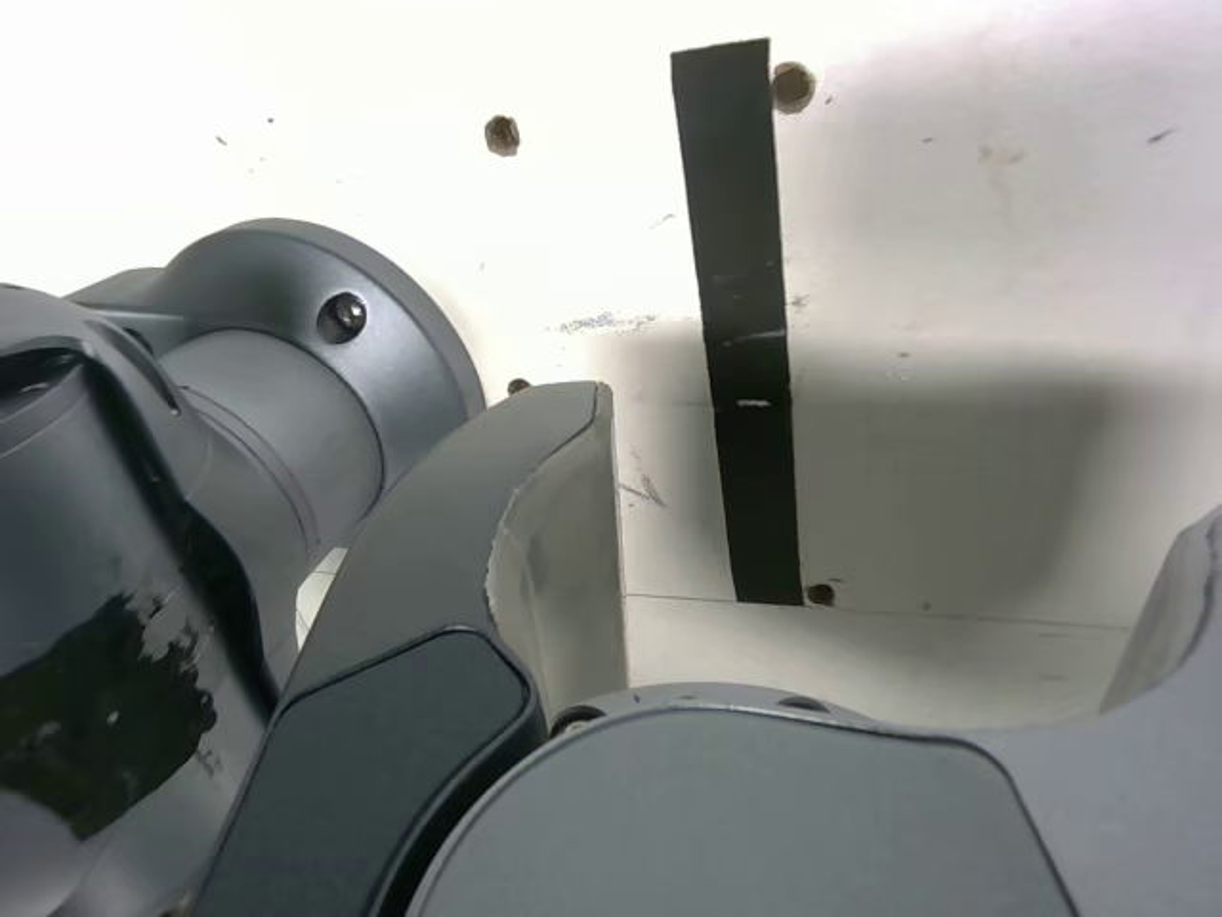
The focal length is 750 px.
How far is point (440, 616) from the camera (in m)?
0.08
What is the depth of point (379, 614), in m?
0.08
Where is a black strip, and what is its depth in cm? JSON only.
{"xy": [722, 94], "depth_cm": 15.3}
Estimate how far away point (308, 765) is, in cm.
6.4
